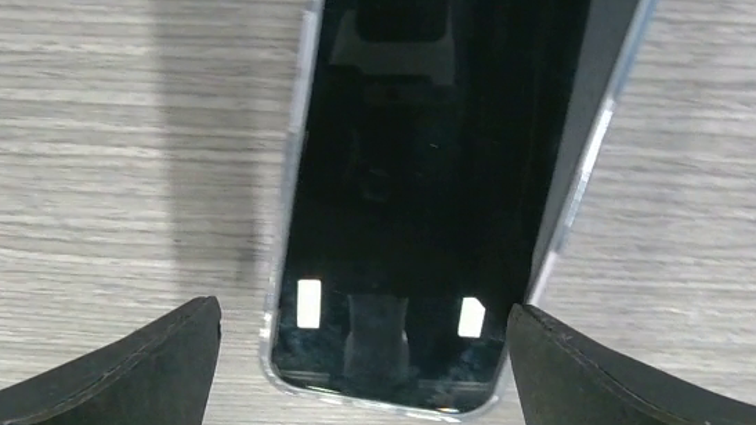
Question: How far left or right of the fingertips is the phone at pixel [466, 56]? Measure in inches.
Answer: right 1

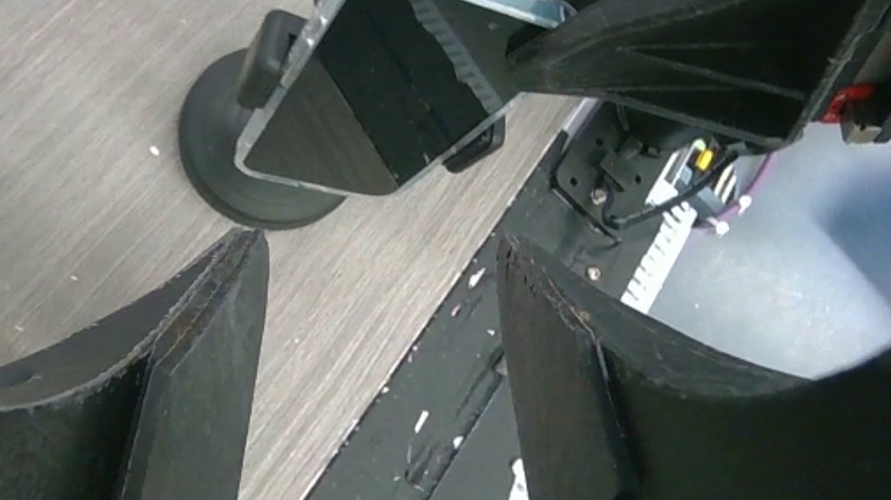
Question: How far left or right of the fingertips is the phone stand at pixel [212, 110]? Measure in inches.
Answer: left 4

